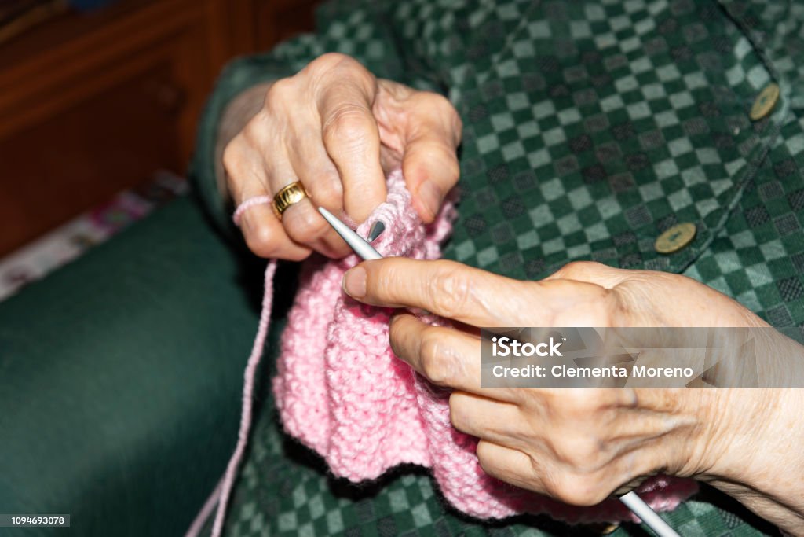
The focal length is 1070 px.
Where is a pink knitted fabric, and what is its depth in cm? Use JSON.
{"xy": [389, 394], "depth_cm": 42.5}
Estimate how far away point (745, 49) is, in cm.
46.6
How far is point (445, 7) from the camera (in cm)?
53.2
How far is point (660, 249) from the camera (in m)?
0.440
